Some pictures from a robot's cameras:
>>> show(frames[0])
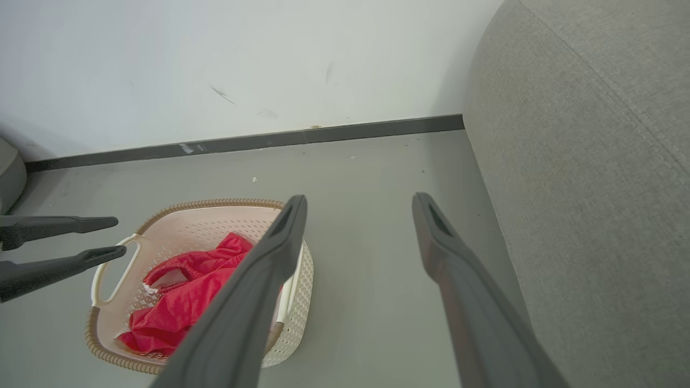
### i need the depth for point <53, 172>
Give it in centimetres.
I'd estimate 81.5 centimetres.

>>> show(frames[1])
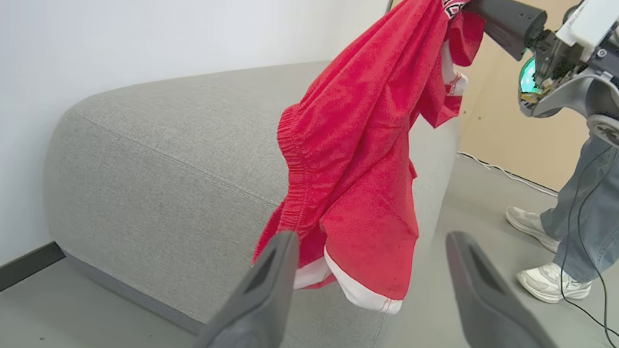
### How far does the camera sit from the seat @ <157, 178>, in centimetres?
It's roughly 50.4 centimetres from the lens.

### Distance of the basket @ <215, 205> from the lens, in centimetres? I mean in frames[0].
About 41.9 centimetres from the camera.

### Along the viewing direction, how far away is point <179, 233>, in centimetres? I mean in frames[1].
I'd estimate 50.3 centimetres.

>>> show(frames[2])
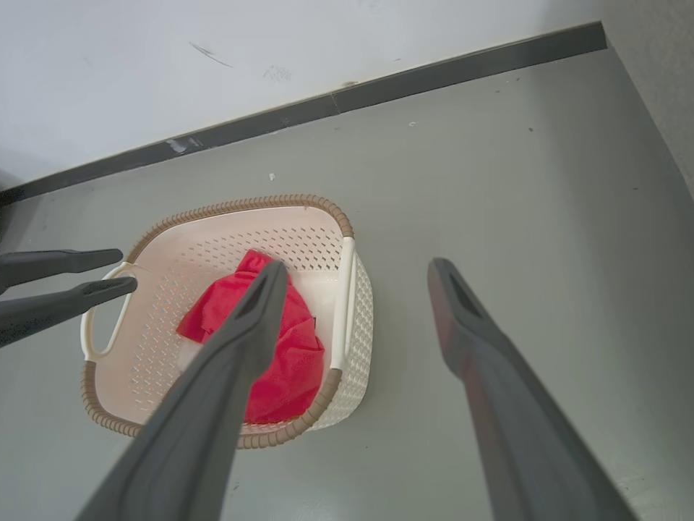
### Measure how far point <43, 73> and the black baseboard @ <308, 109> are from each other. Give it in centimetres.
About 44.4 centimetres apart.

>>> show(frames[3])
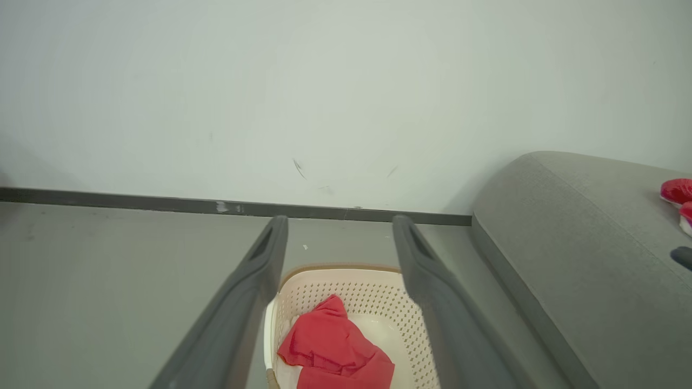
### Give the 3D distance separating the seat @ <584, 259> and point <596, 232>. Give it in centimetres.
Around 5.3 centimetres, point to point.

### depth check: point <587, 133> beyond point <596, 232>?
yes

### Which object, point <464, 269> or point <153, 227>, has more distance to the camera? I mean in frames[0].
It would be point <153, 227>.

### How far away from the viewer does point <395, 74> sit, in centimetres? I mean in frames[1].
Estimated at 23.5 centimetres.

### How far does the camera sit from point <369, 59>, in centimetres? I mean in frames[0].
I'd say 50.2 centimetres.

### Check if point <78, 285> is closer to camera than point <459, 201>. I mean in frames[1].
yes

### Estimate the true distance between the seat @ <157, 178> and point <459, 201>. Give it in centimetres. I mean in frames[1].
Approximately 113.1 centimetres.

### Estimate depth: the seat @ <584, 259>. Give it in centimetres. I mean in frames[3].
It's 46.9 centimetres away.

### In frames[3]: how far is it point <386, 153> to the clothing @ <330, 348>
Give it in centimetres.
My estimate is 44.2 centimetres.

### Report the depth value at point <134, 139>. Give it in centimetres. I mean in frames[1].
It's 52.1 centimetres away.

